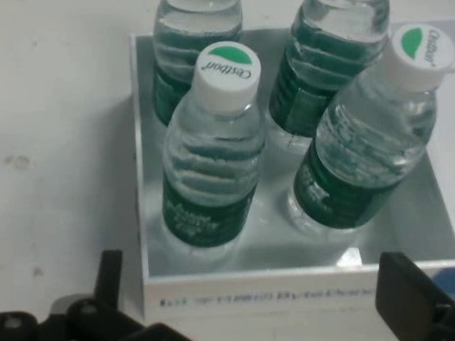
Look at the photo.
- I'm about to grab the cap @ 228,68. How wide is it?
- About 3.2 cm.
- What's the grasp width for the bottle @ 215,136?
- About 5.6 cm.
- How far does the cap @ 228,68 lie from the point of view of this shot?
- About 28.8 cm.
